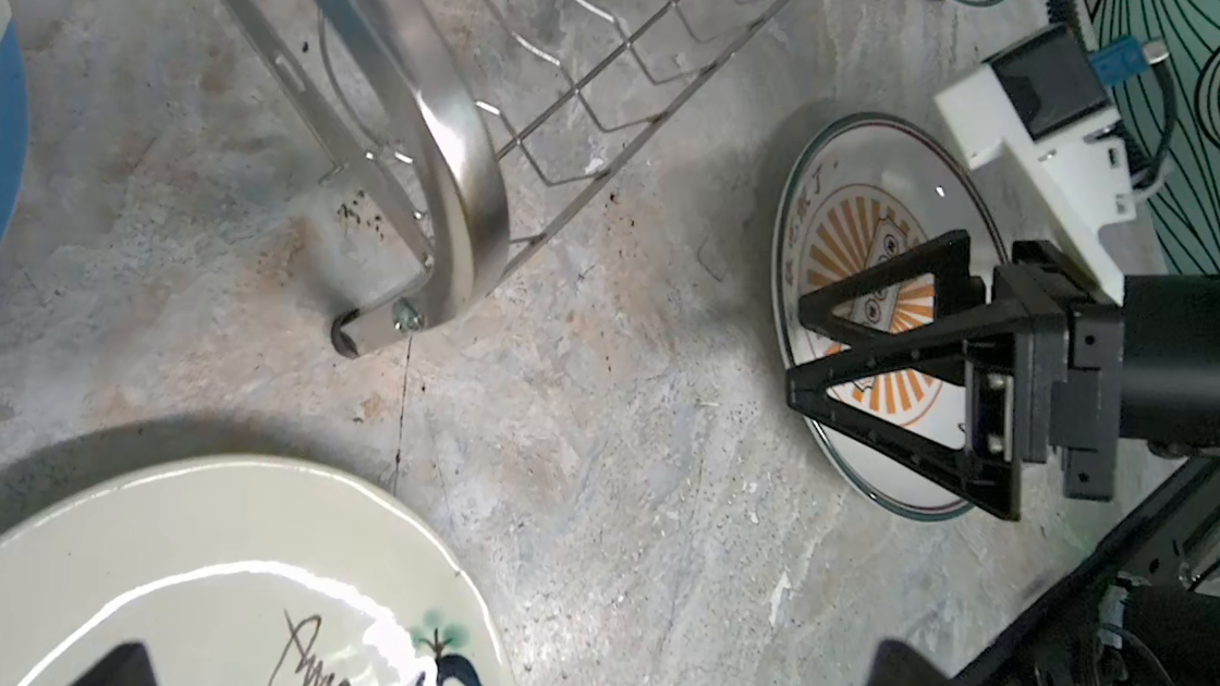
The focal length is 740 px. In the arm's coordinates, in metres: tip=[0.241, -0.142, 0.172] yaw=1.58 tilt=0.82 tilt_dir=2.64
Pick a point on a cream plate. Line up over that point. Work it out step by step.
Cream plate: pixel (248, 601)
Going straight down, the gripper lands at: (273, 536)
Offset right in the picture ≈ -0.005 m
Offset up in the picture ≈ -0.018 m
Picture right, in the arm's axes = (cos(yaw), sin(yaw)) = (cos(1.58), sin(1.58)) = (-0.009, 1.000)
Picture up, in the arm's axes = (-sin(yaw), cos(yaw)) = (-1.000, -0.009)
Move = offset right × picture right + offset up × picture up = -0.005 × (-0.009, 1.000) + (-0.018) × (-1.000, -0.009) = (0.018, -0.005) m
New position = tip + move = (0.241, -0.142) + (0.018, -0.005) = (0.259, -0.147) m
Length of the move = √(0.018² + (-0.005)²) = 0.019 m
Lined up before the move (within 0.02 m)? 0.019 < 0.02, so yes
